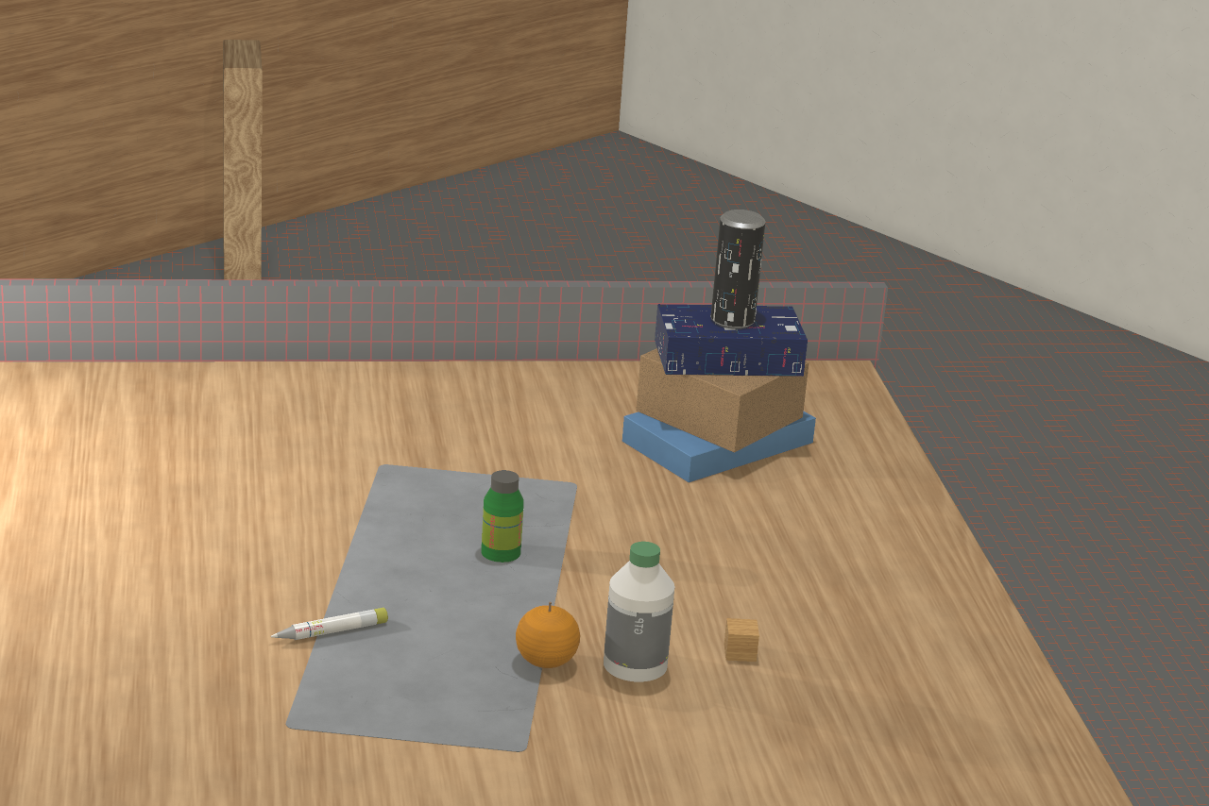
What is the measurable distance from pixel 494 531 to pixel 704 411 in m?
0.352

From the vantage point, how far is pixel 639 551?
2.333m

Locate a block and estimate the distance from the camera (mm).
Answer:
(741, 640), 2407 mm

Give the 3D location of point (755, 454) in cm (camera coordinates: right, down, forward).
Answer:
(18.1, 6.2, 282.1)

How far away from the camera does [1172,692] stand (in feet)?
13.214

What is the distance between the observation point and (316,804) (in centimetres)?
214.6

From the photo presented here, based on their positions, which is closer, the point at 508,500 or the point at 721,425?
the point at 508,500

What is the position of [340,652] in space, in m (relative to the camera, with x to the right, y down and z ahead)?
(-0.267, 0.253, 2.379)

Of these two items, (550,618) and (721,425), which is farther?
(721,425)

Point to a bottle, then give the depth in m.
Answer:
(638, 616), 2.336 m

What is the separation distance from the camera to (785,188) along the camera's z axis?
6.071m

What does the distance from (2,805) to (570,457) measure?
35.57 inches

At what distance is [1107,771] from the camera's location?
228.2 centimetres

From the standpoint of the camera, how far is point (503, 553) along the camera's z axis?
8.404 ft

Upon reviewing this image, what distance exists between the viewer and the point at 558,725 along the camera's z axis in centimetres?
228.9

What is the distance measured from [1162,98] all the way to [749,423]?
274.8 cm

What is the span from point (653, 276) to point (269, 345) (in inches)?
103.24

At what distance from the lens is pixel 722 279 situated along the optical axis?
2759 mm

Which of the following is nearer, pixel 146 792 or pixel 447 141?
pixel 146 792
